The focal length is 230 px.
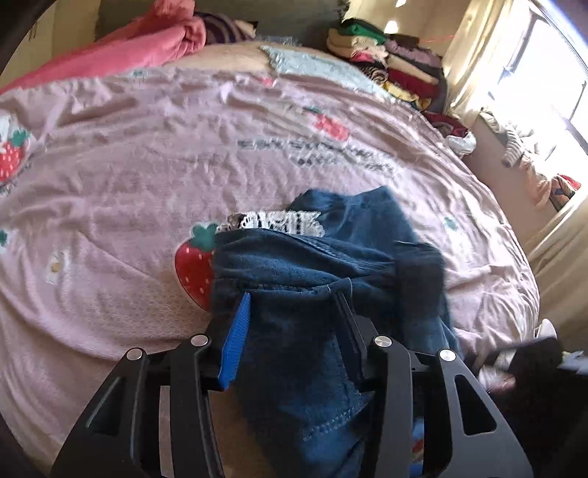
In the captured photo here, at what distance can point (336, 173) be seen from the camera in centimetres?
25.2

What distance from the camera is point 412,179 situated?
1.038ft

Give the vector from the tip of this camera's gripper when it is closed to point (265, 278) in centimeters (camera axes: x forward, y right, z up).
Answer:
(-1.3, -1.3, 1.6)

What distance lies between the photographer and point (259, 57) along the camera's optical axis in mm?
681

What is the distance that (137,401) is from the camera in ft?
0.135

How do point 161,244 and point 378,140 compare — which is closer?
point 161,244

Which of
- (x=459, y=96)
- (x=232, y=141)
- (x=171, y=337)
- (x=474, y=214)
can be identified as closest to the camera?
(x=171, y=337)

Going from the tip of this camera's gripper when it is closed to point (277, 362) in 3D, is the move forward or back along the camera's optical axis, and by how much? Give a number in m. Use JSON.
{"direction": "back", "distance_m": 0.029}

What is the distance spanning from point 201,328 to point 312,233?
0.099m

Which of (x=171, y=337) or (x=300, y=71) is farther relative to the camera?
(x=300, y=71)

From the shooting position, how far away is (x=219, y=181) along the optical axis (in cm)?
20.3

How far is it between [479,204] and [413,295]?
1.378 ft

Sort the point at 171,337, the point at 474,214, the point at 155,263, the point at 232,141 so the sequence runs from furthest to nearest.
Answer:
the point at 474,214 > the point at 232,141 > the point at 155,263 > the point at 171,337

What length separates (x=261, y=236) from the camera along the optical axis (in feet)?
0.427

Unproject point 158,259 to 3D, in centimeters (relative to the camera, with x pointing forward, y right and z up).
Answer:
(14.7, -9.9, -1.3)

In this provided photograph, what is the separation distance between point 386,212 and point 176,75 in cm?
48.9

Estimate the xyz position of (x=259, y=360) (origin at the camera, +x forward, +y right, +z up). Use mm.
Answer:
(102, -16, -59)

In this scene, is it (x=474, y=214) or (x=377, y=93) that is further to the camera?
(x=377, y=93)

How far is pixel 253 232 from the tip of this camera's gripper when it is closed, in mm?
46

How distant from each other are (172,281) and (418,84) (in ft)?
6.566

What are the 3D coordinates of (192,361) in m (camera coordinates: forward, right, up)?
(0.061, -0.032, -0.039)

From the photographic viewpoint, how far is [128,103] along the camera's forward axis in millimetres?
238

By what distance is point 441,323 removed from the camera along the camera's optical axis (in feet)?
0.375

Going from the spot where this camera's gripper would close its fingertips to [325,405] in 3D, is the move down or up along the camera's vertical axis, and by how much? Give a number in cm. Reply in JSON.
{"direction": "down", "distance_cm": 4.8}

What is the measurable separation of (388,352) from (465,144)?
1670mm

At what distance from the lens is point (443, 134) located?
117.9 cm

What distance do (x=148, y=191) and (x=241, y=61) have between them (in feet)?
2.344
